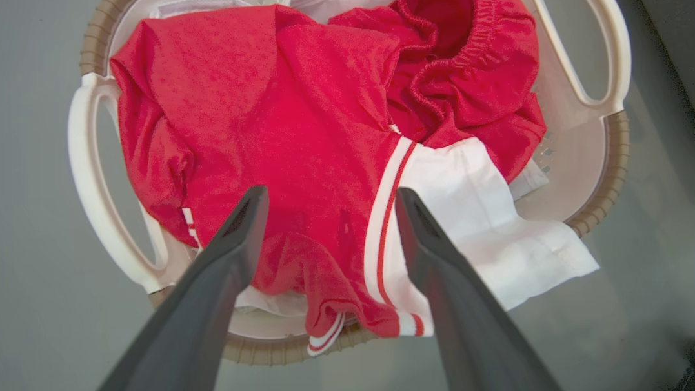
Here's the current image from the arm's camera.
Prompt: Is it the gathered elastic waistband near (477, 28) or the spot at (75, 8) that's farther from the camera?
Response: The spot at (75, 8)

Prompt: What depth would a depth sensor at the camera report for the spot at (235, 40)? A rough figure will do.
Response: 18 cm

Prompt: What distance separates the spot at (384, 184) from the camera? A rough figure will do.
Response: 22 cm

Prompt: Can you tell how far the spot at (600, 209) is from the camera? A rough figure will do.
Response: 19 cm

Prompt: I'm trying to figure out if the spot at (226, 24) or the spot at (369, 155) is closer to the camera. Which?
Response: The spot at (226, 24)

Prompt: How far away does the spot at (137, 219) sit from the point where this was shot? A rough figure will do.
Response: 16 cm

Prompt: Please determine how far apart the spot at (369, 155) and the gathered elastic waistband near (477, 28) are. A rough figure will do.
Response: 10 cm

